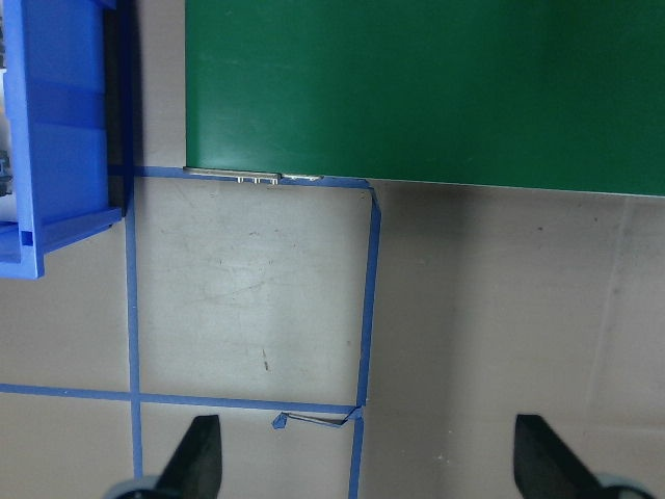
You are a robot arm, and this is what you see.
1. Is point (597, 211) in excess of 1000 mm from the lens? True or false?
false
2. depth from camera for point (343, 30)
377 mm
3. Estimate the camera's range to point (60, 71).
378 mm
